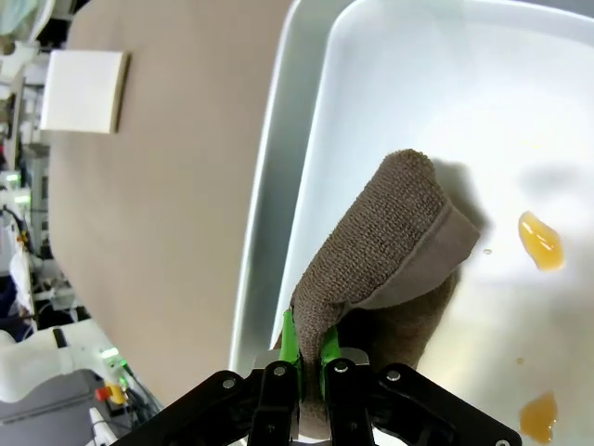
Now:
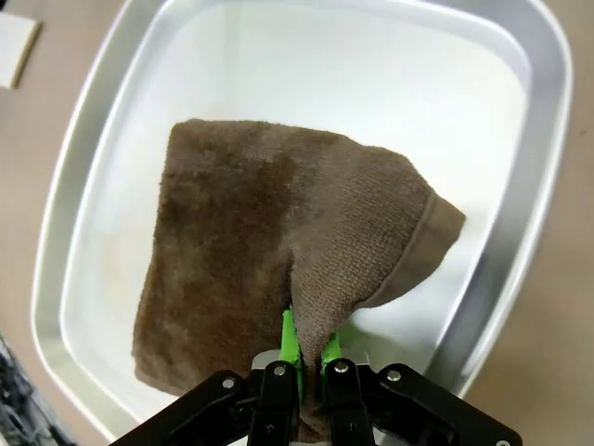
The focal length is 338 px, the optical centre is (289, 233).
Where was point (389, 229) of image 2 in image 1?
moved
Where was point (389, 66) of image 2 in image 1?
out of view
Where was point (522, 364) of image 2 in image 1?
out of view
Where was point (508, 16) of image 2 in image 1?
out of view
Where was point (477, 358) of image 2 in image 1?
out of view
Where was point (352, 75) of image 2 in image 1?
out of view
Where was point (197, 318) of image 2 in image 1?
hidden
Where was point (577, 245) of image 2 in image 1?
out of view
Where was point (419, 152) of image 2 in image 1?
out of view
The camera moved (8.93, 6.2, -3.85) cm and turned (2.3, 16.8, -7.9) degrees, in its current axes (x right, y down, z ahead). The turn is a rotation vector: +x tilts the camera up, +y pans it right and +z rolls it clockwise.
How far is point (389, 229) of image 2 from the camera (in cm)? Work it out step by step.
In image 1: it moved, so can't triangulate
Depth ≈ 11.3 cm
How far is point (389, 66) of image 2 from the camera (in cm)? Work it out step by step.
In image 1: out of view, so can't triangulate
Depth ≈ 14.9 cm
